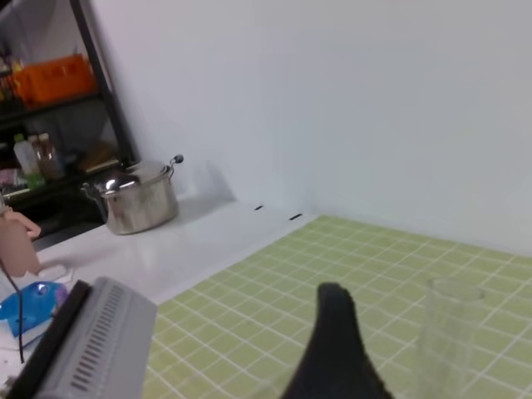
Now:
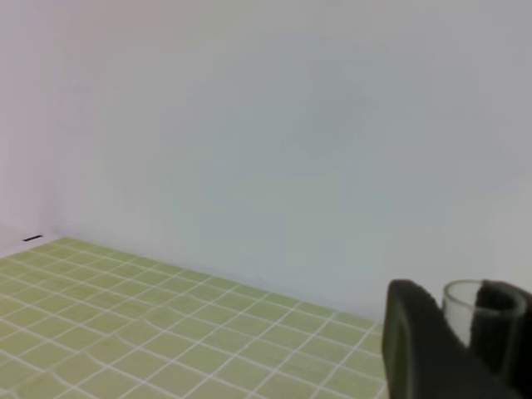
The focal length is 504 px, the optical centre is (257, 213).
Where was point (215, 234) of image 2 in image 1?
[459, 208]
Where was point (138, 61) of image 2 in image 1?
[378, 72]
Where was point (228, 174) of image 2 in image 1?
[468, 157]
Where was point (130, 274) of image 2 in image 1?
[387, 244]
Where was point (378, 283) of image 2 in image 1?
out of view
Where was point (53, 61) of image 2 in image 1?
[304, 79]
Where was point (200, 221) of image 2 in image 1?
[444, 197]
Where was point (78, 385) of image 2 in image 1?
[381, 330]
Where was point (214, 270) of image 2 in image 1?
[460, 237]
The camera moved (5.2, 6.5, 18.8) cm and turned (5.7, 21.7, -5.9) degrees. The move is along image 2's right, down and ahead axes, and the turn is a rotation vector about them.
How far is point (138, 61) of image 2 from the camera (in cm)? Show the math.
Same point in image 1: (378, 72)
Lens distortion: small
With the camera's turn undone = (378, 72) rotated by (-5.7, -21.7, 5.9) degrees = (195, 131)
Disparity in y = 131 - 61 = 70 px
Pixels from centre = 131 - 213 = -82 px
Depth = (focal length * move down - pixels from centre * move ahead) / disparity = (504 * 6.5 - (-82) * 18.8) / 70 = (3276 - (-1541.6)) / 70 = 4817.6 / 70 = 68.8 cm
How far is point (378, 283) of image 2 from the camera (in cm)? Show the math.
Same point in image 1: out of view, so can't triangulate
Depth ≈ 57.0 cm
